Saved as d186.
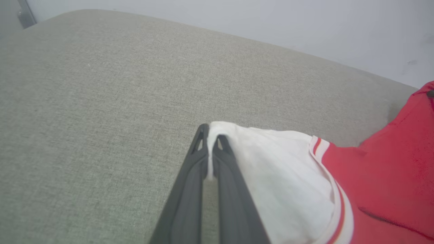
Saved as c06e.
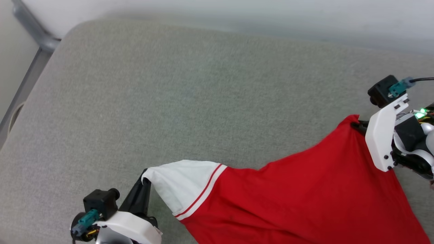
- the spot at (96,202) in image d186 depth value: 0.127 meters
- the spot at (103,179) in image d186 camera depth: 0.137 meters
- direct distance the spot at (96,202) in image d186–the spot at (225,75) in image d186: 0.214 meters
